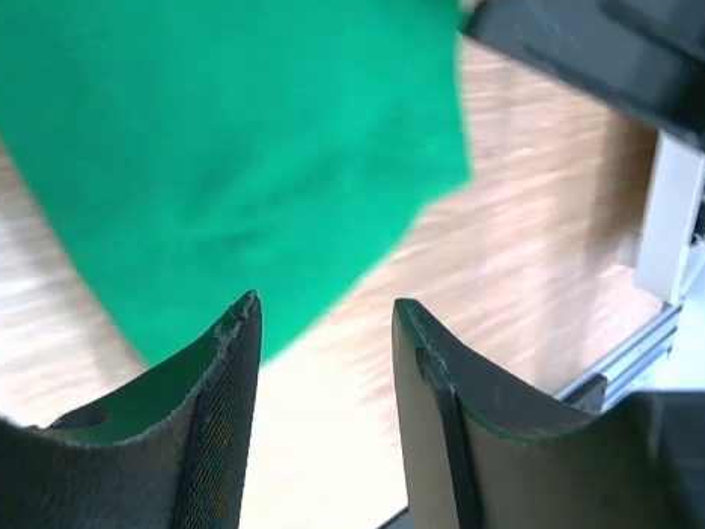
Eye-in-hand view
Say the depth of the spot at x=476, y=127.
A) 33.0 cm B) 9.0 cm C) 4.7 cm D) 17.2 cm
A
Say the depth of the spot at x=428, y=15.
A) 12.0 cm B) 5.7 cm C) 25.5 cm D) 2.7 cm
C
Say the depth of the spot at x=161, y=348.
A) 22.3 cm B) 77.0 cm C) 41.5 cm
A
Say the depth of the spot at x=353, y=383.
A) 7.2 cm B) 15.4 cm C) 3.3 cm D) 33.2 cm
D
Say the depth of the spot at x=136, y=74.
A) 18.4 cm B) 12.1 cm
A
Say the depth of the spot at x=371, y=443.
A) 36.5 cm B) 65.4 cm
A
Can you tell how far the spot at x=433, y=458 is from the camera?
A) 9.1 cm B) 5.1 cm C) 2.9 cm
A
